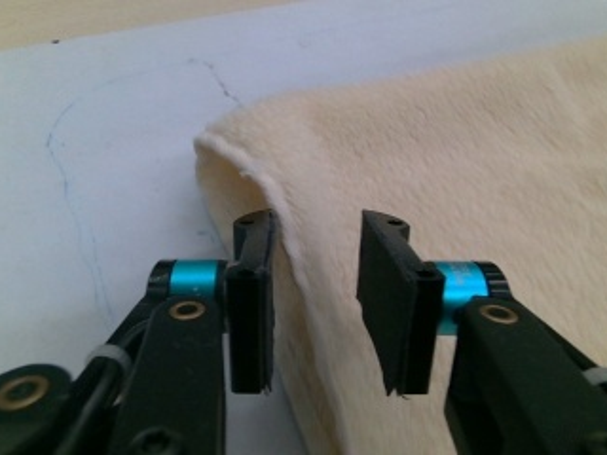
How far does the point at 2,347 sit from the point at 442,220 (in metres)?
0.14

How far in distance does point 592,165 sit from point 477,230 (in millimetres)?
77

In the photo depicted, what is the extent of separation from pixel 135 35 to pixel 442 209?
0.508 feet

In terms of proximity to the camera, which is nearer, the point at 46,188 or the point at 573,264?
the point at 46,188

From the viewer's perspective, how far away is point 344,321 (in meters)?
0.11

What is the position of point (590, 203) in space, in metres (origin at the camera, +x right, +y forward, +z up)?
(0.115, 0.172, 0.009)

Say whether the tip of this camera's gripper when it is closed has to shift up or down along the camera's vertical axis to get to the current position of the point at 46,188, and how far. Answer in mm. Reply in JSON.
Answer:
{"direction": "up", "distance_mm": 21}

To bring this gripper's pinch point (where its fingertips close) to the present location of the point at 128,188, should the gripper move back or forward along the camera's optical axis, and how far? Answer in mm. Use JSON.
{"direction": "forward", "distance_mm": 26}

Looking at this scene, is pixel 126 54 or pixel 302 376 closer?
pixel 302 376

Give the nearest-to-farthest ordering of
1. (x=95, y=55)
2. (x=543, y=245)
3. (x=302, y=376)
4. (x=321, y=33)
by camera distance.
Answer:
(x=302, y=376), (x=543, y=245), (x=95, y=55), (x=321, y=33)

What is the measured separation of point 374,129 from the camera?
0.17 meters

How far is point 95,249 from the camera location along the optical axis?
0.414 ft

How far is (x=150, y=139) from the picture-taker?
153 mm

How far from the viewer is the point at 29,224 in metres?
0.13

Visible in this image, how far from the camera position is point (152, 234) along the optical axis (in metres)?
0.13

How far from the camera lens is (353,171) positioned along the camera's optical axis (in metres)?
0.15

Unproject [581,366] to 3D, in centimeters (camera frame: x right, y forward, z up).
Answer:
(4.3, 6.6, -2.1)

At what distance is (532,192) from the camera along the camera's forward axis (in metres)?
0.17

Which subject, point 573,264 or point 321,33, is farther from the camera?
point 321,33

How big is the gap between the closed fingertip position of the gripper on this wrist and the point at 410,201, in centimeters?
5.3

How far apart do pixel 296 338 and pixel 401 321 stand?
30mm

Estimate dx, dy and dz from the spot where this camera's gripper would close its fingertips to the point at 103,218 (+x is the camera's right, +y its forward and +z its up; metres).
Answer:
(-0.069, 0.019, 0.010)

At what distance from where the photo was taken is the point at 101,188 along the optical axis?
0.14 m

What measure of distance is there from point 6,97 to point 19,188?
4.7 cm

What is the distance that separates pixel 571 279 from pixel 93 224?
16.7cm

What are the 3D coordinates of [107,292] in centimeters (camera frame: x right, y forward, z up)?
(-5.9, 12.0, -2.0)

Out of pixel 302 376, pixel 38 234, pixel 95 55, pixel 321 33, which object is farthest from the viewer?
pixel 321 33
